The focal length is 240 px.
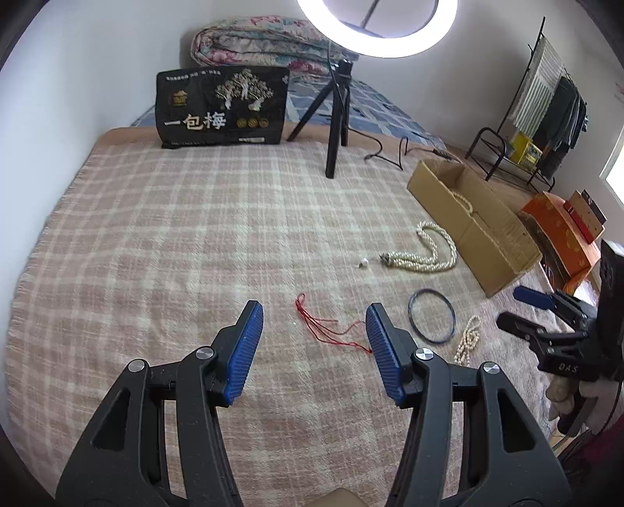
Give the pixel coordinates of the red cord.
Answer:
(323,329)

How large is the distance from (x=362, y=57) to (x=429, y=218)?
1452mm

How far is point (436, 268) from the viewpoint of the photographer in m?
0.290

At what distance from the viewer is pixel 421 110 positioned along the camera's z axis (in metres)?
1.539

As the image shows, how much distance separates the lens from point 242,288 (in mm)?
223

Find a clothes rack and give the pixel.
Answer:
(545, 97)

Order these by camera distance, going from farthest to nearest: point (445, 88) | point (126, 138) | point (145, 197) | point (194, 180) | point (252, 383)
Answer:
point (445, 88)
point (126, 138)
point (194, 180)
point (145, 197)
point (252, 383)

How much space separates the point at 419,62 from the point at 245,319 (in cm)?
190.9

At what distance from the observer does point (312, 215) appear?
1.008ft

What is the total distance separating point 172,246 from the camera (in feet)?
0.759

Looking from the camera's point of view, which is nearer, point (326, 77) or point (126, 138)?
point (126, 138)

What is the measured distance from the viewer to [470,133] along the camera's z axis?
171.5cm

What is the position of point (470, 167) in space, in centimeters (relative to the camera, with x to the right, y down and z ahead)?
(128.5, -64.5, 157.5)

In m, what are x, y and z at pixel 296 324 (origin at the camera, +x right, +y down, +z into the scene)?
(-0.015, 0.071, 0.211)

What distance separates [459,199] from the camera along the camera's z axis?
0.424 m

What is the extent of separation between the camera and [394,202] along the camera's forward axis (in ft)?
1.218

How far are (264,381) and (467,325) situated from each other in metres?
0.239

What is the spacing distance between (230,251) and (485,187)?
48.5cm

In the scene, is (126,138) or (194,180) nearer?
(194,180)

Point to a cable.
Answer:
(381, 147)
